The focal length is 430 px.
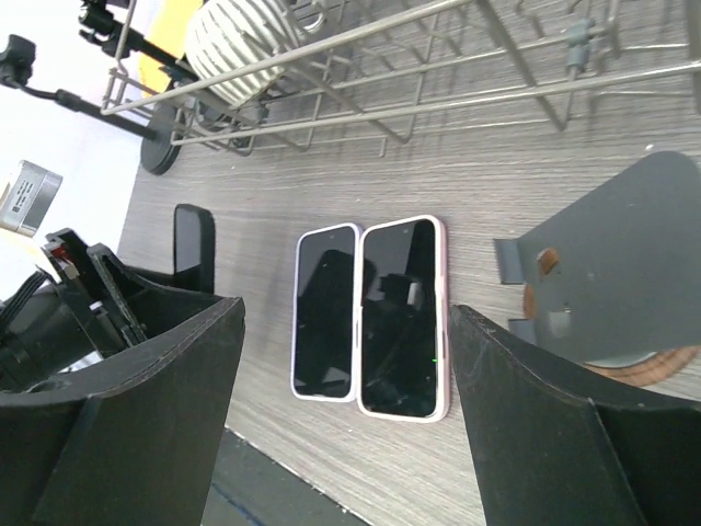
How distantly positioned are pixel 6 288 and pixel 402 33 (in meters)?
0.699

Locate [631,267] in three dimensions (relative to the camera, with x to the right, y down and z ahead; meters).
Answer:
(0.104, 0.002, 0.158)

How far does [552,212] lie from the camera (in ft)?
0.912

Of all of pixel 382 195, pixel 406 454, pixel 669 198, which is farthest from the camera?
pixel 382 195

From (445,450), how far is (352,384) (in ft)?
0.282

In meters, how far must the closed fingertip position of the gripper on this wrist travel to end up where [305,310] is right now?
0.246

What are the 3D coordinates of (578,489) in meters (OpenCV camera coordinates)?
(0.035, 0.035, 0.066)

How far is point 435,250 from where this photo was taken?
12.44 inches

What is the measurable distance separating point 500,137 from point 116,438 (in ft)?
1.006

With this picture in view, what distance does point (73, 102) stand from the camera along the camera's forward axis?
56.3 centimetres

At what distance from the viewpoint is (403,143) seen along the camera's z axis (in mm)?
360

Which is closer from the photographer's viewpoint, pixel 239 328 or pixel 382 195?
pixel 239 328

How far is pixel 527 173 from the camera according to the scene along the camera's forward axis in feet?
0.963

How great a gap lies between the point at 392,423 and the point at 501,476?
237 millimetres

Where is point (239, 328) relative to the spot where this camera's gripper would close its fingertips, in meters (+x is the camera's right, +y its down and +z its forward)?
(-0.036, 0.005, -0.002)

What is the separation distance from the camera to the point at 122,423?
73 mm

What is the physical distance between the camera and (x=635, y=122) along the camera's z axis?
0.257 m

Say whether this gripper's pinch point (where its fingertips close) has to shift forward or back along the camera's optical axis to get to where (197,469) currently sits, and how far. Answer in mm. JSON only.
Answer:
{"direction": "back", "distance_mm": 41}

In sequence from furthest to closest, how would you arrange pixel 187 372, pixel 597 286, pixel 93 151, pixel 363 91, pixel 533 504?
pixel 93 151 → pixel 363 91 → pixel 597 286 → pixel 187 372 → pixel 533 504

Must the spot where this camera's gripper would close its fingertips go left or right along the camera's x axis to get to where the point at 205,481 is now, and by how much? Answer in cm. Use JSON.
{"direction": "left", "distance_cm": 3.7}

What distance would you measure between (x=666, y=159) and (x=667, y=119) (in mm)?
134

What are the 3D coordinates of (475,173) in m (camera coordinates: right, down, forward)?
(0.092, -0.066, 0.319)

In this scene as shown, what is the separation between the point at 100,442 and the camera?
0.067m

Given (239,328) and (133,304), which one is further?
(133,304)

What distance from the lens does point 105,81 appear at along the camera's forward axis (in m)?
0.731

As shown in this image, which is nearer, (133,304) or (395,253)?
(133,304)

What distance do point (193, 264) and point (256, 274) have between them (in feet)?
0.435
